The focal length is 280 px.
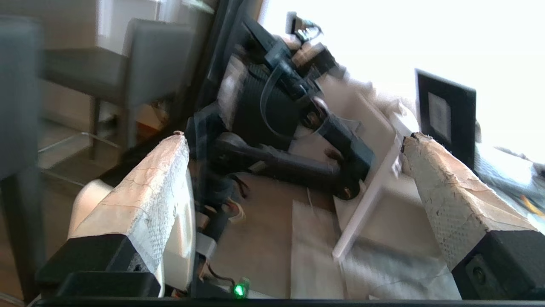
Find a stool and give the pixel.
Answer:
[128,72]

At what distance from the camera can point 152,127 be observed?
64.99 inches
